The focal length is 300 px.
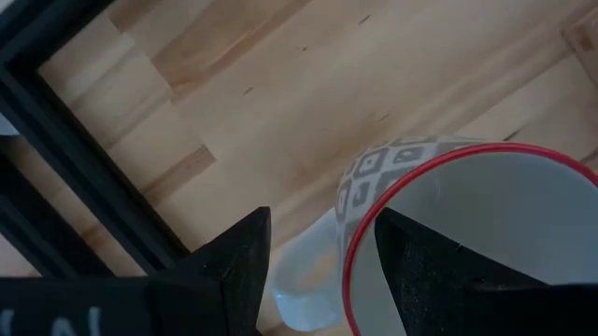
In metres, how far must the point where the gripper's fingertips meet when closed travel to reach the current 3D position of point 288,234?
0.096

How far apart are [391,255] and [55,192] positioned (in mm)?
218

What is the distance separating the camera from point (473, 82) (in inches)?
7.03

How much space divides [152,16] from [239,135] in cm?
8.5

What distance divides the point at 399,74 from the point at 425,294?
0.459ft

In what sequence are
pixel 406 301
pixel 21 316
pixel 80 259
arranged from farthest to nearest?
pixel 80 259
pixel 406 301
pixel 21 316

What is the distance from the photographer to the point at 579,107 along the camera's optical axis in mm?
180

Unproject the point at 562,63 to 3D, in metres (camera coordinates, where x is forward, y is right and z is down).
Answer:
(0.175, 0.153, -0.063)

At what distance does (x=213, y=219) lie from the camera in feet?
0.656

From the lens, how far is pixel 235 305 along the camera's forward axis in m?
0.065

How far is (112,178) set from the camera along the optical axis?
0.182 metres

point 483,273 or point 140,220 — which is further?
point 140,220

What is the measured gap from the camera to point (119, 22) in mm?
176

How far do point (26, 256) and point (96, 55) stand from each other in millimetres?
131

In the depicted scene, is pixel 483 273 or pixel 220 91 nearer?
pixel 483 273

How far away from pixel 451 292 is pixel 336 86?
14.1 cm

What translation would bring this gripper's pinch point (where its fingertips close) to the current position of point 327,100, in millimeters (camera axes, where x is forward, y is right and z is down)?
(73, 6, -62)

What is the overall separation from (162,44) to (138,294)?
7.14 inches

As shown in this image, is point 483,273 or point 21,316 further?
point 483,273

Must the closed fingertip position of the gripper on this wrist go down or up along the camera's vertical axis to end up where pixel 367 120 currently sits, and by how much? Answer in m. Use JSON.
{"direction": "up", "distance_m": 0.050}

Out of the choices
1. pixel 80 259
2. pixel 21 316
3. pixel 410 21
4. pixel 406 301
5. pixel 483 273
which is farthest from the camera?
pixel 80 259

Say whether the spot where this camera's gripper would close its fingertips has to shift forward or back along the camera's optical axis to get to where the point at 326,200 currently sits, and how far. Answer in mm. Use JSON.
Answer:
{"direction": "forward", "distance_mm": 86}

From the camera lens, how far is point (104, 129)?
7.45 inches

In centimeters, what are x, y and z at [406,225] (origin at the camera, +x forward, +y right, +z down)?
(8.8, 3.1, 1.6)

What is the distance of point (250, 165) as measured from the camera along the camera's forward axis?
19.2 cm

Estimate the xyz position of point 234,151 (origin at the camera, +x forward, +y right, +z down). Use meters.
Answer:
(0.191, -0.042, -0.012)

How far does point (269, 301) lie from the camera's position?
0.211 meters
